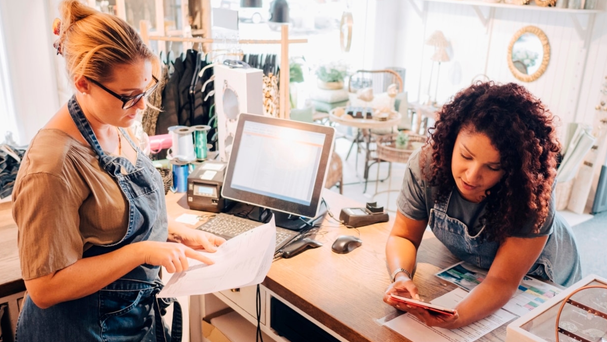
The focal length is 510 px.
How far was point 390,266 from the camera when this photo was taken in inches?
62.1

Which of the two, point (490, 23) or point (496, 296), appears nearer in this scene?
point (496, 296)

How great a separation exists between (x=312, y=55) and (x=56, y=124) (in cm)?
570

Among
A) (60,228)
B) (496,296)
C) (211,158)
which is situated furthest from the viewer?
(211,158)

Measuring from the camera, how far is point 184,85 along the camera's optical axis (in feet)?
11.1

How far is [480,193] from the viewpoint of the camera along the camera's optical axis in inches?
58.7

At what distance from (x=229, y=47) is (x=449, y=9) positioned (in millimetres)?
4081

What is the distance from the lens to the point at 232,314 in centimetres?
202

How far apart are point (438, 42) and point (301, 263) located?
15.7 ft

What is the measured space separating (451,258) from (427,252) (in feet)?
0.27

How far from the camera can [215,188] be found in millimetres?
1986

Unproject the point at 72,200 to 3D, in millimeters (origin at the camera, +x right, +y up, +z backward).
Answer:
(-515, -66, -1134)

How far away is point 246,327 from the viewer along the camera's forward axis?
1934 millimetres

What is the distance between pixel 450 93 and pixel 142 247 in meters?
5.49

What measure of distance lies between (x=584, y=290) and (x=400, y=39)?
235 inches

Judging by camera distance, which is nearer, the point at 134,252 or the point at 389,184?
the point at 134,252

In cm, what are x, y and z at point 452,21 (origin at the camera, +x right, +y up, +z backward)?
(173, 173, -596)

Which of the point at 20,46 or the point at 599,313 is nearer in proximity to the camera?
the point at 599,313

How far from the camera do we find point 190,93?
3.32 metres

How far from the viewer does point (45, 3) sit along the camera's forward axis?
158 inches

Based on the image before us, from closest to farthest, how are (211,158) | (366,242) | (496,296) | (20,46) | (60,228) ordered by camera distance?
(60,228) < (496,296) < (366,242) < (211,158) < (20,46)

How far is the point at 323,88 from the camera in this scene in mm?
6158

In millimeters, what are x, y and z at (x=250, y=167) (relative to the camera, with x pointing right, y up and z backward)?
(-199, 11, -1927)
